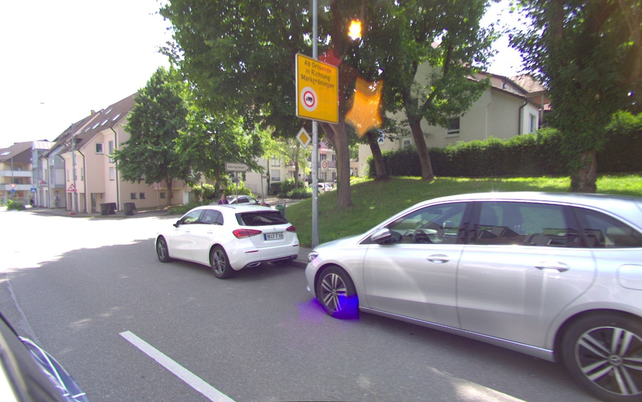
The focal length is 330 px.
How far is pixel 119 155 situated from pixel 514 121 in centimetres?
3194

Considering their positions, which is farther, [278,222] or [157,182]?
[157,182]

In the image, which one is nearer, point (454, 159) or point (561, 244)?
point (561, 244)

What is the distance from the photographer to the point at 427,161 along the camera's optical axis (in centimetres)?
1715

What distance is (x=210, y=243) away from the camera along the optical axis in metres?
6.57

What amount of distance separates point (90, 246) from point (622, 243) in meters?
13.8

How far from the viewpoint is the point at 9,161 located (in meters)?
69.4

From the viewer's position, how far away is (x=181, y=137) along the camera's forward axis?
33.5m

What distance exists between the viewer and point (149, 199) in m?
36.6

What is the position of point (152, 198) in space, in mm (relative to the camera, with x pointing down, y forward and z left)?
(-100, 36824, 18083)

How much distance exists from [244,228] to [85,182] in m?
38.4

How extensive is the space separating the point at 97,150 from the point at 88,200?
5.43m

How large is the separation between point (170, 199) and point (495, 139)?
99.3 ft

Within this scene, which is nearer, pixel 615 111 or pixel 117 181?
pixel 615 111

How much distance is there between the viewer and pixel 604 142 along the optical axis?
8.57m

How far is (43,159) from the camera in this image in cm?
5086

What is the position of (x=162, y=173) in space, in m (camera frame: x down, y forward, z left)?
(-2.53, 32.24, 14.85)

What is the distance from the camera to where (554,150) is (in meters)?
14.9

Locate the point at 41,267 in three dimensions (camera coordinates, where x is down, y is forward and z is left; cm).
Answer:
(157, 800, 658)

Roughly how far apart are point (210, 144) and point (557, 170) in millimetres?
30009

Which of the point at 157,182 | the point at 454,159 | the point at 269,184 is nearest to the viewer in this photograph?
the point at 454,159

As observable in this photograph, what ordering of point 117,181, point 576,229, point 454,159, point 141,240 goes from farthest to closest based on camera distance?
point 117,181
point 454,159
point 141,240
point 576,229

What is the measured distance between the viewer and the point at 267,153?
121 feet
